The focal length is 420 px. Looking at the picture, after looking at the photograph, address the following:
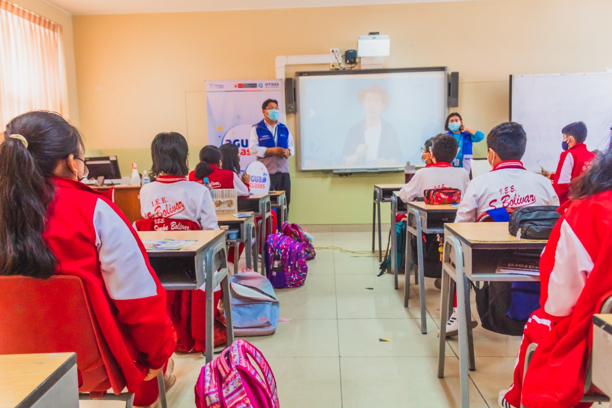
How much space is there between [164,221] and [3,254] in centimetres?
124

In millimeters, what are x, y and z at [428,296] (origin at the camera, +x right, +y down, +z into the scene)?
(876, 663, 3015)

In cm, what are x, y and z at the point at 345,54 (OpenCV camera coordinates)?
(51, -196, 551)

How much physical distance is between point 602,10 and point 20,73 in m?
7.14

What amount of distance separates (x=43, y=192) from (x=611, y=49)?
6665mm

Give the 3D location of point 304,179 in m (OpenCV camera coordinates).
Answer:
(-0.02, -0.33, 5.75)

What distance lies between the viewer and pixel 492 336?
2349 millimetres

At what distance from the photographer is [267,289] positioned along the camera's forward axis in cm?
252

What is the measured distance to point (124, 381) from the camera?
3.48ft

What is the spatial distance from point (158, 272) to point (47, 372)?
102 cm

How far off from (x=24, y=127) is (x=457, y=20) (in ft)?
18.5

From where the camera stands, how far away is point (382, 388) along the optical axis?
1.81m

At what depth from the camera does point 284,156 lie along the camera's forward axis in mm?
5000

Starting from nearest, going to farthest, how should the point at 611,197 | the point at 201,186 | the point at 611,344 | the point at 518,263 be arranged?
the point at 611,344 < the point at 611,197 < the point at 518,263 < the point at 201,186

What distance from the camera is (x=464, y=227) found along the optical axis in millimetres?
1677

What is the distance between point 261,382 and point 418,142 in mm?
4810

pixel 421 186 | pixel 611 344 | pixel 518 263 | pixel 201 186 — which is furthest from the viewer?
pixel 421 186

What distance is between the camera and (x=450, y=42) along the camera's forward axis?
5.49 meters

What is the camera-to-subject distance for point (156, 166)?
2161mm

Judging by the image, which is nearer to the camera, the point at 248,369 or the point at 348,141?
the point at 248,369

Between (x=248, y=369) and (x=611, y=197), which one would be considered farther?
(x=248, y=369)

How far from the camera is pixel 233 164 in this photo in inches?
137
